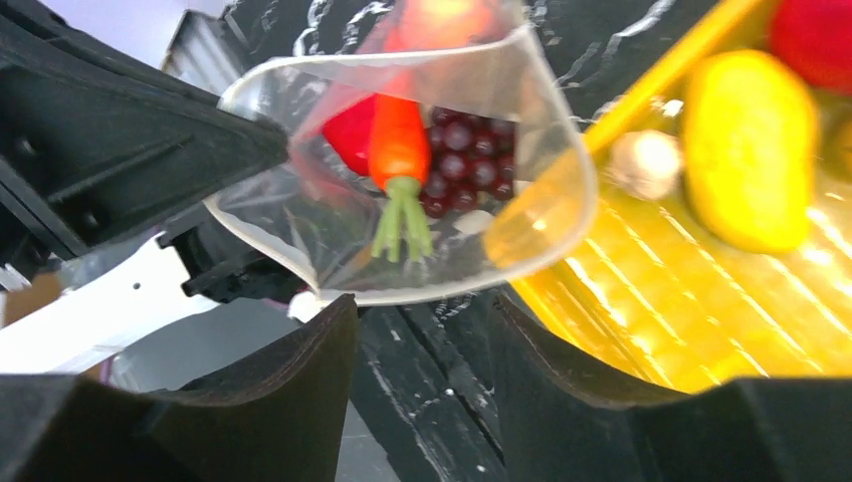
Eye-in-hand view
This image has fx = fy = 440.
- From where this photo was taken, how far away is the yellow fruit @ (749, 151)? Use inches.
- 9.4 inches.
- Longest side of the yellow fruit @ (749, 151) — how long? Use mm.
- 111 millimeters.
